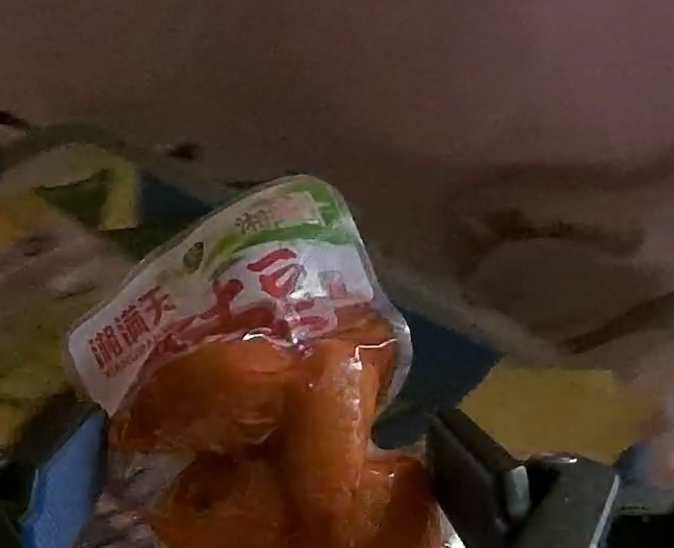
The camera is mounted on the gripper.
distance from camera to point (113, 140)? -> The depth is 44.5 cm.
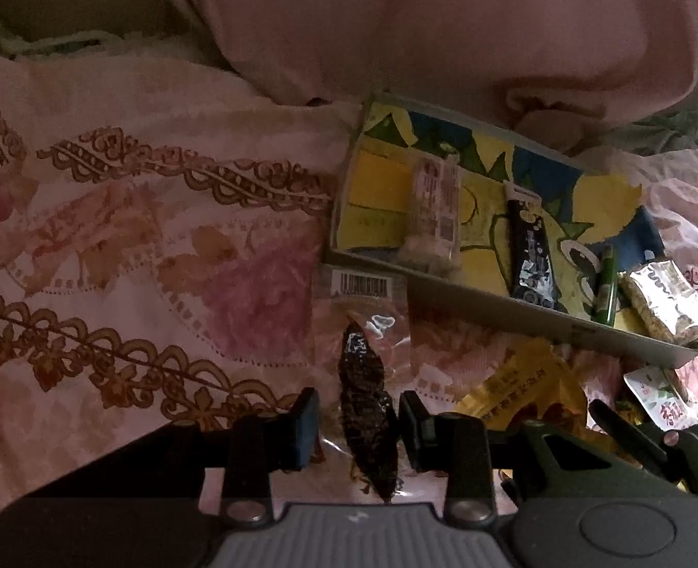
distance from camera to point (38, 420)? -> The depth is 14.5 cm.
